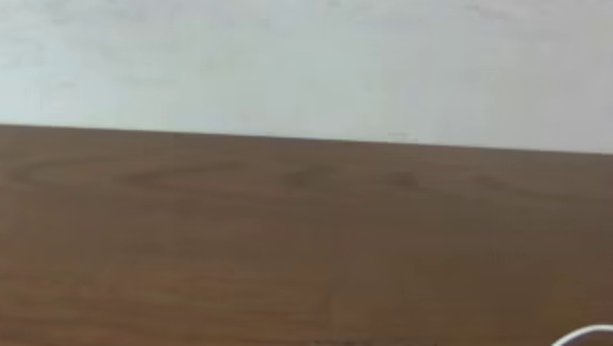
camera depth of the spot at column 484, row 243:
46.6cm
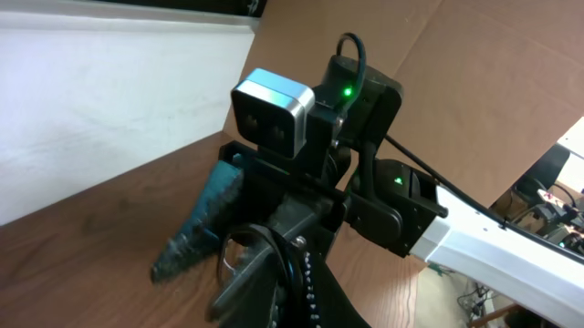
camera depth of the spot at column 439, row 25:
70.3cm
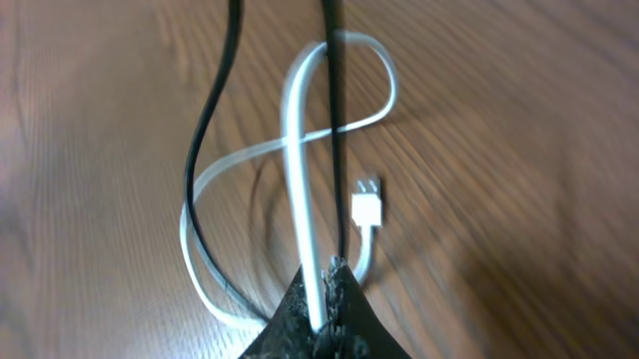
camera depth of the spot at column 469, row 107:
17.1cm
